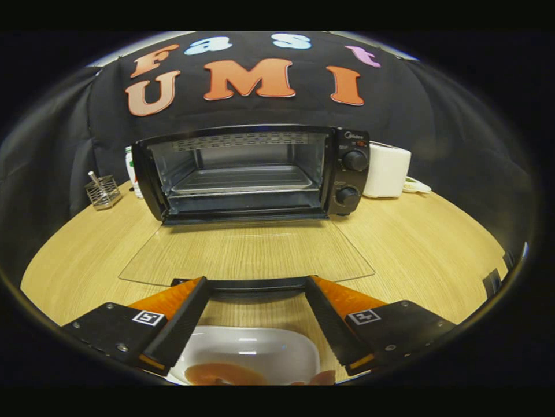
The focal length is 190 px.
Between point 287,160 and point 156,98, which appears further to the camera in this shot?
point 156,98

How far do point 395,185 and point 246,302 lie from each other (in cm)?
43.9

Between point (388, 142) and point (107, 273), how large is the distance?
112.3cm

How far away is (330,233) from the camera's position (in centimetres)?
30.4

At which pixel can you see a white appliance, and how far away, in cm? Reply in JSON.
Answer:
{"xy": [387, 171], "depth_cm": 37.5}

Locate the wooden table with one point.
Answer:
[433, 249]

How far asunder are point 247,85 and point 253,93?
0.05 metres

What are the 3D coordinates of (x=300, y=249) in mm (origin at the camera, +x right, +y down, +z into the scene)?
(34, 69, 266)

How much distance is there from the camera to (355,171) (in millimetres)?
262

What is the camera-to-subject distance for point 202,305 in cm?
11.6

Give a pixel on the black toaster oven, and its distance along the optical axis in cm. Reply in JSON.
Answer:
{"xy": [349, 174], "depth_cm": 26.7}

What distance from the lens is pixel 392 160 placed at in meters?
0.36

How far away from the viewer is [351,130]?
23.1 centimetres

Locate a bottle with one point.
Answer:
[131,168]

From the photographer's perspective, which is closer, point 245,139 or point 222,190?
point 245,139

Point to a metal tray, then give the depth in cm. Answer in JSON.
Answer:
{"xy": [243, 180], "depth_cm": 33.5}

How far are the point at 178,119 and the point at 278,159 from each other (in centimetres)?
58.1

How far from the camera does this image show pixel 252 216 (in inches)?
12.00

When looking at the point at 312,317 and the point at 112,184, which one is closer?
the point at 312,317

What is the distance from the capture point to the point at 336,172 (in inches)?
10.45

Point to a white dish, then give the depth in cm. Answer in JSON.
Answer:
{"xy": [254, 348], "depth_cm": 12.1}

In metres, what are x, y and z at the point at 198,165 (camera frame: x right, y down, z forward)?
(-0.198, -0.125, 0.427)

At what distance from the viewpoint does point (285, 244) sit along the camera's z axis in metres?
0.28
